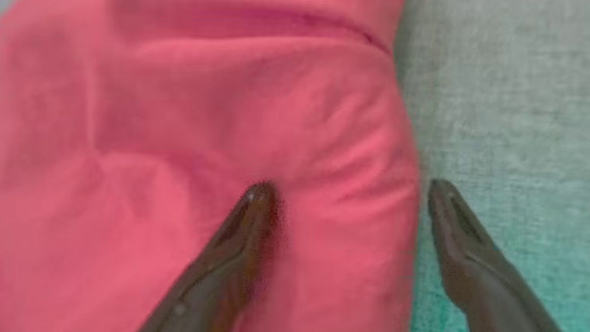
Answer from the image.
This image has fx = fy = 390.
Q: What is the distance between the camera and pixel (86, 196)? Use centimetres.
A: Its depth is about 13.1 centimetres.
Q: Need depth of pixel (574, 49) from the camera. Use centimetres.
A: It's roughly 10.1 centimetres from the lens.
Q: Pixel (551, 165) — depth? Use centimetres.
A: Depth: 9.7 centimetres.
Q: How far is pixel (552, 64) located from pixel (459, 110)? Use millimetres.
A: 29 millimetres or so.
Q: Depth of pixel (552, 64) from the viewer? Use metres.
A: Looks like 0.103 metres.
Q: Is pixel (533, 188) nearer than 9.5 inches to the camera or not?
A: Yes.
